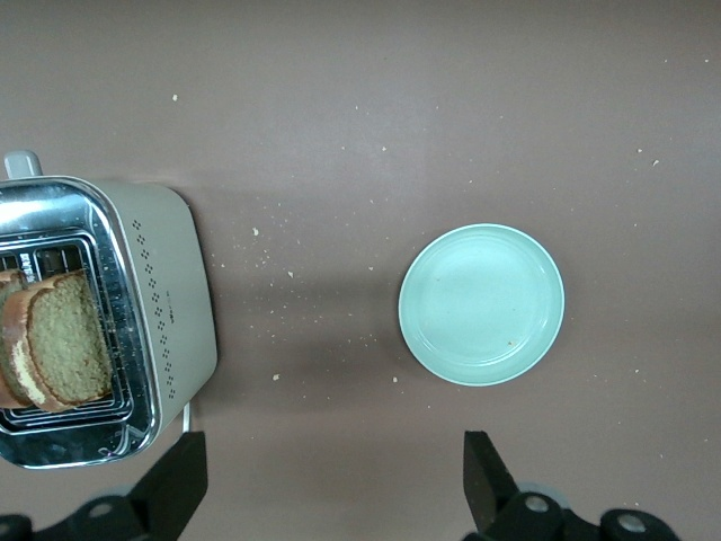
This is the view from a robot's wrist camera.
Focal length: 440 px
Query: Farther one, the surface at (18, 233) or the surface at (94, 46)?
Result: the surface at (94, 46)
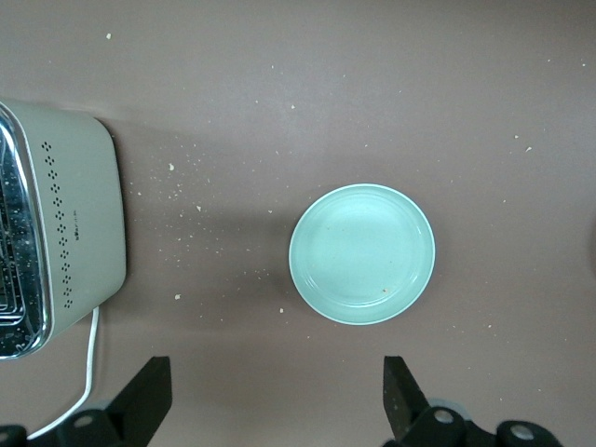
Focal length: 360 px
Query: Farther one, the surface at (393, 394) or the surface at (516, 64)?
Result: the surface at (516, 64)
